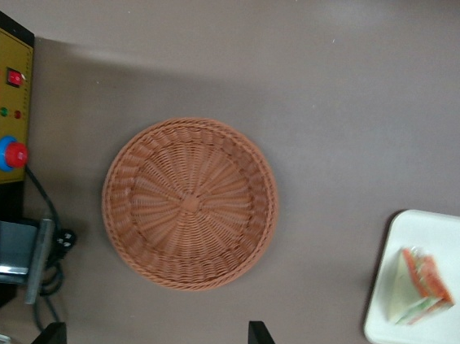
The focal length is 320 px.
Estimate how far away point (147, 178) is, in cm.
56.1
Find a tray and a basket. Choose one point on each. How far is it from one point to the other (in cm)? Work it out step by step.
Tray: at (433, 232), depth ≈ 57.2 cm
Basket: at (189, 194), depth ≈ 56.2 cm
Offset in the image plane ≈ 45.0 cm
Depth offset = 57.2 - 56.2 = 1.0 cm
Straight-line distance = sqrt(offset in the image plane^2 + depth offset^2) = sqrt(45.0^2 + 1.0^2) = 45.0 cm
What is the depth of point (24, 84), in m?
0.52
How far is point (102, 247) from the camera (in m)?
0.59
